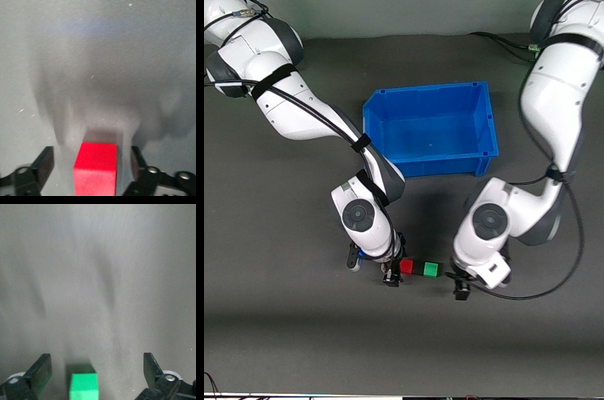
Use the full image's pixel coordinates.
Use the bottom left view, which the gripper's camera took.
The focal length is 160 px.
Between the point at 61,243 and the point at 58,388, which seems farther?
the point at 58,388

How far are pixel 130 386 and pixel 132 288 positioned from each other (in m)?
0.15

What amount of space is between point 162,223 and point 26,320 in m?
0.21

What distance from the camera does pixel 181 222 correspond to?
19.7 centimetres

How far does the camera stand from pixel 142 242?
0.653ft

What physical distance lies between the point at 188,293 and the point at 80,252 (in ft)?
0.53

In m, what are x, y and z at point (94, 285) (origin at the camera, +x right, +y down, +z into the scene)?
(-0.004, -0.022, 0.206)

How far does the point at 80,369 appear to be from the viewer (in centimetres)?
23.0

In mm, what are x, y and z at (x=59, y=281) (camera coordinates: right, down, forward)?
(-47, -26, 202)

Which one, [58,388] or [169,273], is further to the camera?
[58,388]

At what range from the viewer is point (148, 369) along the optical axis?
0.13m

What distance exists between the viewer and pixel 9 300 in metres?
0.20

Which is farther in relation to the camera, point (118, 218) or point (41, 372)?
point (118, 218)

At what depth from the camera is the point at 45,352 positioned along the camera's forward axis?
22.0 centimetres

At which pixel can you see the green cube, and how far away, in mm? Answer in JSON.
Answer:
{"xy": [84, 387], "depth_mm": 205}

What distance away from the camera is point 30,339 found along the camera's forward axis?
21.4 centimetres

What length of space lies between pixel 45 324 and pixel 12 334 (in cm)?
4.3

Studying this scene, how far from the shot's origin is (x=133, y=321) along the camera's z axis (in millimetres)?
221
